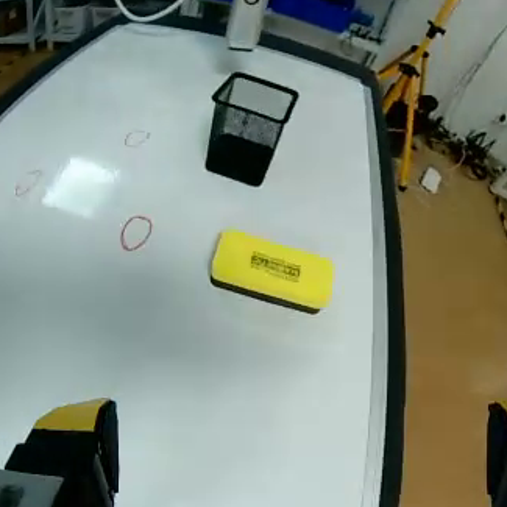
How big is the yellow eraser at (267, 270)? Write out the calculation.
Real size ≈ 10.8 cm
Edge pixels: (215, 255), (331, 289)
Apparent size = sqrt((331 - 215)^2 + (289 - 255)^2) = 121 px
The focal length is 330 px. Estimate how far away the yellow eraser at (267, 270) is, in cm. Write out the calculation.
Depth = focal length * real size / apparent size = 330 * 10.8 / 121 = 29.5 cm
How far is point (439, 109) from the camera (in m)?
2.360
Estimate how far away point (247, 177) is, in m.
0.362
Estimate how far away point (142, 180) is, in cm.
32.6
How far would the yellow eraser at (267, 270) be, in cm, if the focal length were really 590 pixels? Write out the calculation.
Depth = focal length * real size / apparent size = 590 * 10.8 / 121 = 52.7 cm
